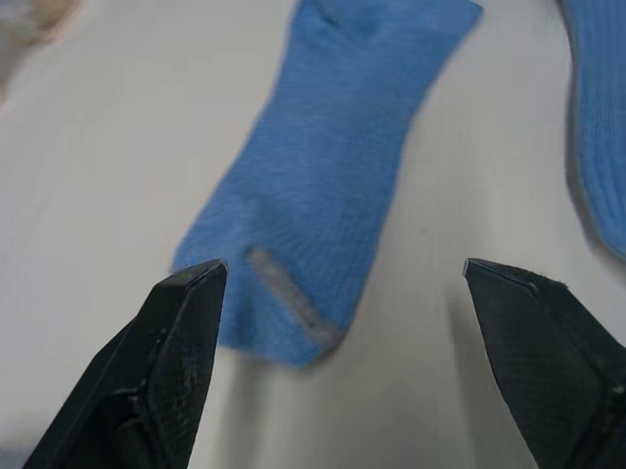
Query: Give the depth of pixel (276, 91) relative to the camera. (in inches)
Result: Around 7.6in
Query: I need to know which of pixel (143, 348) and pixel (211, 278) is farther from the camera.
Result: Pixel (211, 278)
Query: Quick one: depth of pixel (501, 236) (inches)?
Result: Around 4.9in
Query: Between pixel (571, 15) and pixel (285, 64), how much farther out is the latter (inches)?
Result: Around 1.8in
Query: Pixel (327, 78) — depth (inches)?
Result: Around 7.2in
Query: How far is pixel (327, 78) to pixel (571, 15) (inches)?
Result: Around 4.0in
